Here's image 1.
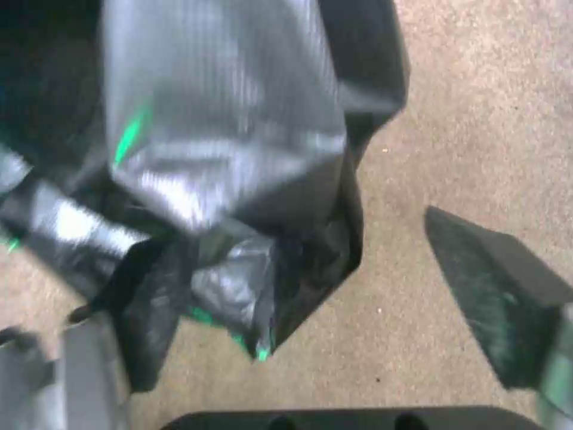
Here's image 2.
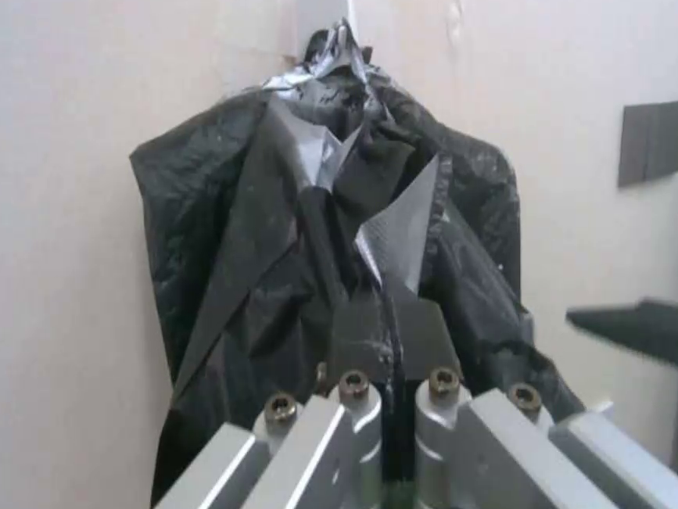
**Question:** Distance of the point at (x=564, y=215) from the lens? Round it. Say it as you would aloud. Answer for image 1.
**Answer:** Thirty-six centimetres.

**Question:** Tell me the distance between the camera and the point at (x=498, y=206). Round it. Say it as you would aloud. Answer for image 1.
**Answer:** Thirty-eight centimetres.

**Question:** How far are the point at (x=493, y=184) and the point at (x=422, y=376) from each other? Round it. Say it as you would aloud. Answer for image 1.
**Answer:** Twenty-one centimetres.

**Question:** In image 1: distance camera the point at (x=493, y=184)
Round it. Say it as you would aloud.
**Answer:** Thirty-eight centimetres.

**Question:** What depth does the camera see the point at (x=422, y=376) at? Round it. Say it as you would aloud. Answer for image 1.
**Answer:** Thirty-six centimetres.

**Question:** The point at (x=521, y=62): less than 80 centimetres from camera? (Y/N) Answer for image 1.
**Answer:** Y.

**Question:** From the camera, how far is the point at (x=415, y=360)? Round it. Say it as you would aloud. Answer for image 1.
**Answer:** Thirty-seven centimetres.

